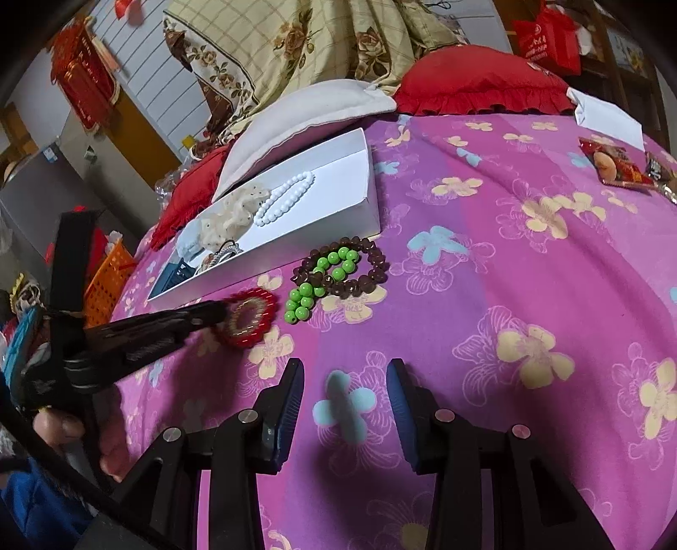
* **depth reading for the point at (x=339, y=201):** 260 millimetres
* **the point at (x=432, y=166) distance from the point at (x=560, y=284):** 176 millimetres
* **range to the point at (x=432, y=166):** 227 millimetres
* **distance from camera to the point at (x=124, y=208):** 1314 millimetres
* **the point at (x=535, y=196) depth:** 134 millimetres
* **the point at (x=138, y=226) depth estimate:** 1449 millimetres
